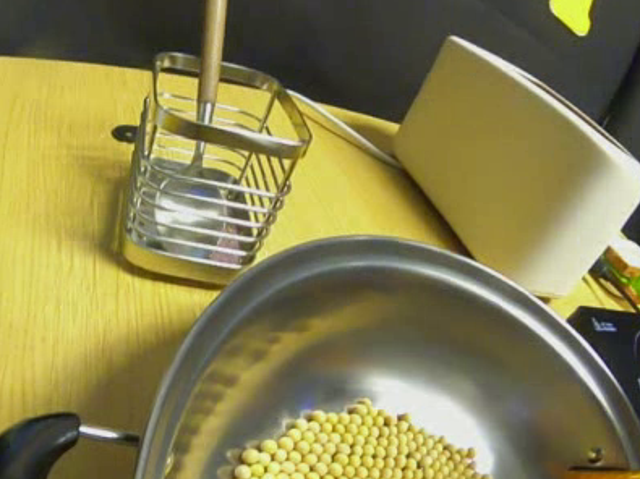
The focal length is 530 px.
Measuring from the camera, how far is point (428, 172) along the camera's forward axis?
1.621ft

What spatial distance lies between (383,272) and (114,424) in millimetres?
139

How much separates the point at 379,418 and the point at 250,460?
0.079 metres

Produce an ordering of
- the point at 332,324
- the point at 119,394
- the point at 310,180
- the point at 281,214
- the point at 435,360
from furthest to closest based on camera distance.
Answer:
the point at 310,180
the point at 281,214
the point at 435,360
the point at 332,324
the point at 119,394

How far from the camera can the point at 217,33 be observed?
28.6 centimetres

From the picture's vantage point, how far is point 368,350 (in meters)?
0.249

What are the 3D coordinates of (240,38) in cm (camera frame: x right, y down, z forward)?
(-7.2, -28.2, 60.5)

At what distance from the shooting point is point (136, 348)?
22.2cm

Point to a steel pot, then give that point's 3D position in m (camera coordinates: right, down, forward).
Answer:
[402,342], at (0.044, 0.055, 0.258)

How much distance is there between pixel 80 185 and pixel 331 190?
209mm

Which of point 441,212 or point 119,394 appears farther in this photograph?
point 441,212

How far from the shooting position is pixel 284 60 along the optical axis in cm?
65.2

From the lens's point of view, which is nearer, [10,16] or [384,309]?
[384,309]

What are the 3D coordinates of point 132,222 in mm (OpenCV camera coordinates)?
(-96, -11, 253)

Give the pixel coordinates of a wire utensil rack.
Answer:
[208,172]

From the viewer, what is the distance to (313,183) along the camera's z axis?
432 millimetres

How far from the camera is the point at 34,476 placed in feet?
0.316

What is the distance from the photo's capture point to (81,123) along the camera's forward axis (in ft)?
1.212

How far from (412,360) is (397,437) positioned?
4.4 centimetres
